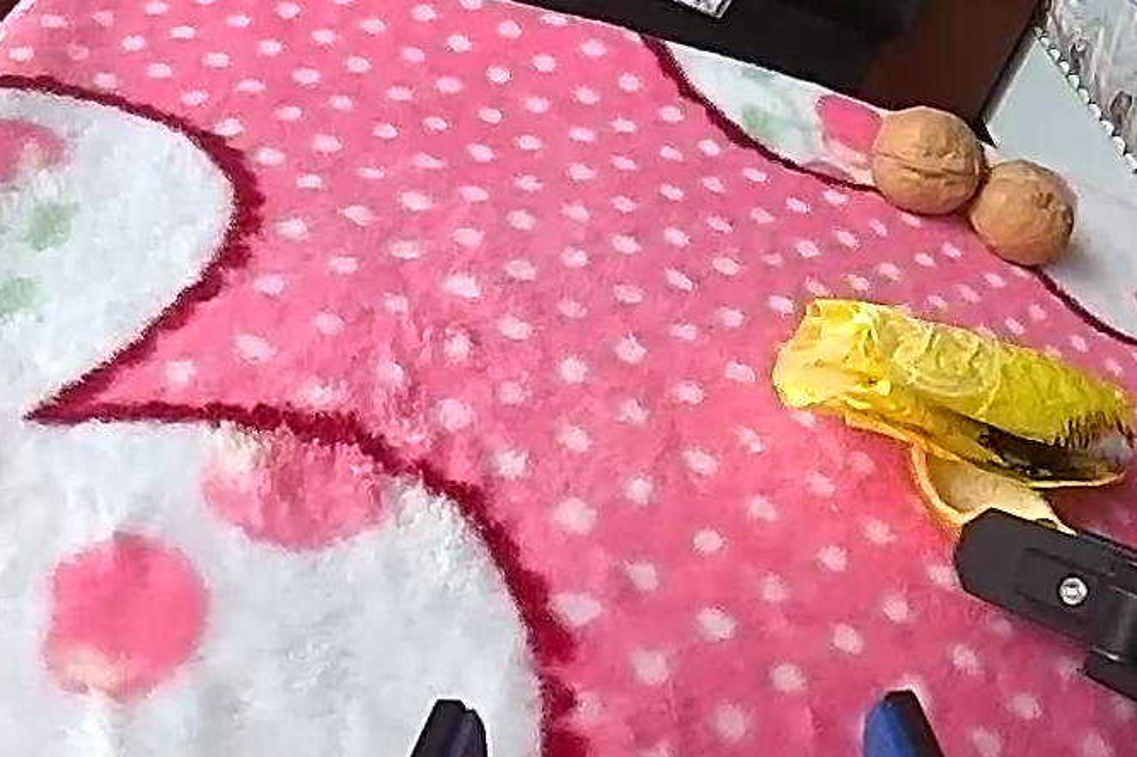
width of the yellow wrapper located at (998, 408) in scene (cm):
2.9
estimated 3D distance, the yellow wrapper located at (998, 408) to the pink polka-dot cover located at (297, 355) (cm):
15.3
